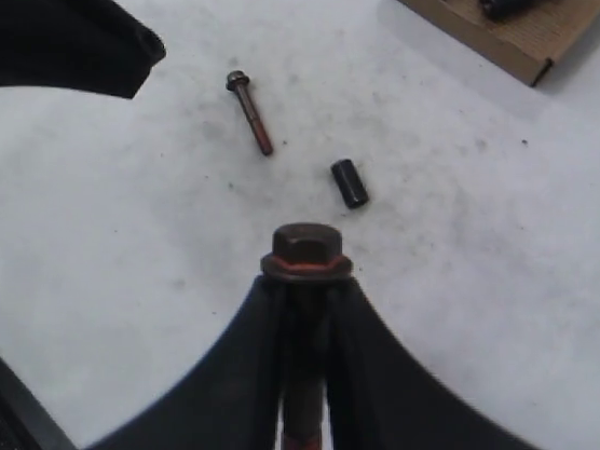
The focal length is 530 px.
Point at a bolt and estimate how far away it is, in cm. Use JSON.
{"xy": [236, 80], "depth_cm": 43.1}
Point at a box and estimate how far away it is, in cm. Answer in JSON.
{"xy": [527, 42], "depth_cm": 43.3}
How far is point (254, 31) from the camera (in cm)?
46.3
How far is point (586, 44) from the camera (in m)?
0.43
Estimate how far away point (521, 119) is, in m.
0.41
